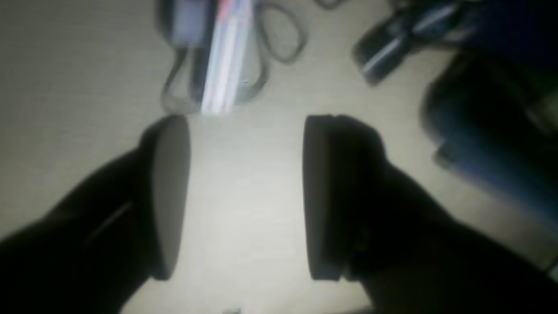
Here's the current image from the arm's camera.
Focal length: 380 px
From the lens, pixel (20, 117) is about 0.687 m away.
Seen from the camera, pixel (72, 27) lies at a depth of 0.650 m.
The distance between the lens and pixel (236, 143) is 0.883 m.
